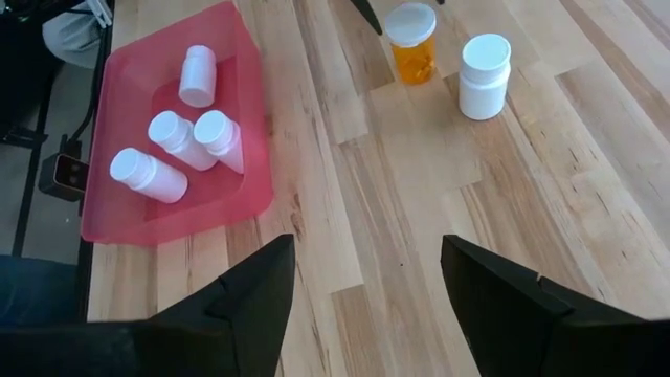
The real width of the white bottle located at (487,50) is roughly 1.5 inches.
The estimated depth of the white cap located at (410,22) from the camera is 11.9 inches.
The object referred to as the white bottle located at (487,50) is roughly 2.9 inches long.
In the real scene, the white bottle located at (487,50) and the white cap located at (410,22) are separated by 3.0 inches, point to point.
